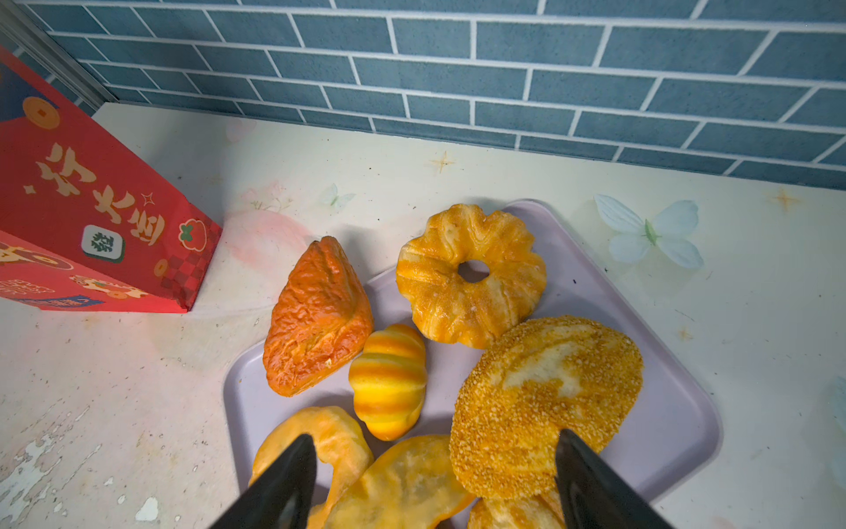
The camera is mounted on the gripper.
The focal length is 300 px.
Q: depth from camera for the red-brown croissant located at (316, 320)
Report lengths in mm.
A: roughly 267 mm
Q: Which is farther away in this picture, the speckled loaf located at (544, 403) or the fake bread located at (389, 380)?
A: the fake bread
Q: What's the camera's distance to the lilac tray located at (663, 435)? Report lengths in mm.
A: roughly 247 mm
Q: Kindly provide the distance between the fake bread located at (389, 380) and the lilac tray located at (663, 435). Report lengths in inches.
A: roughly 9.1 in
